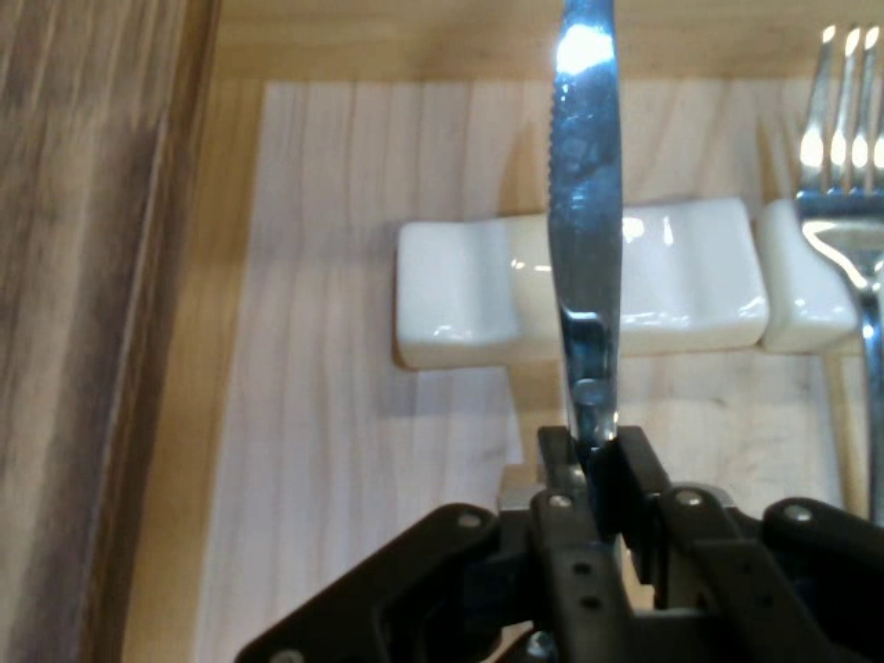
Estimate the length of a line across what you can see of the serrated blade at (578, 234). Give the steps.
Real span ≈ 1.4 cm
Endpoints: (549, 234), (622, 234)
Span in pixels = 622 - 549 = 73 px
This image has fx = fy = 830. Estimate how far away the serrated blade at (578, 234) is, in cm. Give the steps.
Distance = focal length * real span / span in pixels = 830 * 1.4 / 73 = 15.9 cm
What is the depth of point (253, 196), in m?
0.283
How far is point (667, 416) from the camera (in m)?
0.246
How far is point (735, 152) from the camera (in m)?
0.270
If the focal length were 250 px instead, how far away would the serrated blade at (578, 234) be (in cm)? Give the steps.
Distance = focal length * real span / span in pixels = 250 * 1.4 / 73 = 4.8 cm
